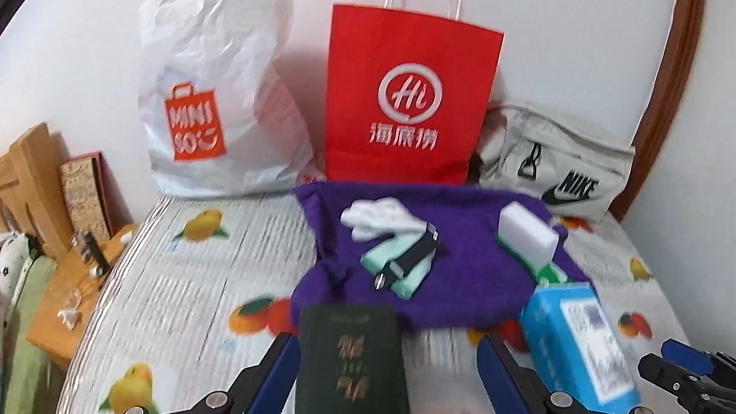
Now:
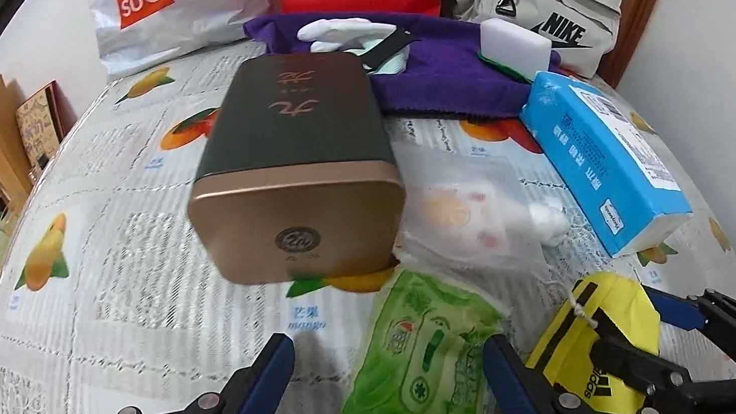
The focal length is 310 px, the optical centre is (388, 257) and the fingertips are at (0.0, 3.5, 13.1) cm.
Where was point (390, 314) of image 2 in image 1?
out of view
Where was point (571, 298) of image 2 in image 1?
out of view
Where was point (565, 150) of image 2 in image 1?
[544, 360]
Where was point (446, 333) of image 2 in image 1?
out of view
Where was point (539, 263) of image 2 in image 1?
out of view
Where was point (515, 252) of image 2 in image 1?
out of view
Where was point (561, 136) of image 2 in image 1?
[544, 348]
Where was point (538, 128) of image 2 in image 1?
[529, 332]
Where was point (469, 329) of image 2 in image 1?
out of view
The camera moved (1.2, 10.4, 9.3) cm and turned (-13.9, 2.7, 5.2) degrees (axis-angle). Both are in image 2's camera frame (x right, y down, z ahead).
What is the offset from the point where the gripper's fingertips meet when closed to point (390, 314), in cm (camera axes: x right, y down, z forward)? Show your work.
In image 1: out of view, so can't triangulate
Estimated depth ≈ 11.4 cm
Right of the camera = (x - centre x) × depth / focal length = (390 - 388) × 11.4 / 310 = 0.1 cm
Down from the camera = (y - centre y) × depth / focal length = (314 - 257) × 11.4 / 310 = 2.1 cm
Offset = (right, down, depth) - fingertips = (0.1, 2.1, 11.4) - (0.0, 3.5, 13.1) = (0.1, -1.4, -1.7) cm
Between the fingers? maybe
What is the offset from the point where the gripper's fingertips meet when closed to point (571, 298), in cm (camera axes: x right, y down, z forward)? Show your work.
In image 1: out of view, so can't triangulate
Estimated depth ≈ 13.4 cm
Right of the camera ≈ 9.1 cm
Down from the camera ≈ 2.0 cm
Offset = (right, down, depth) - fingertips = (9.1, 2.0, 13.4) - (0.0, 3.5, 13.1) = (9.1, -1.5, 0.3) cm
Between the fingers? no
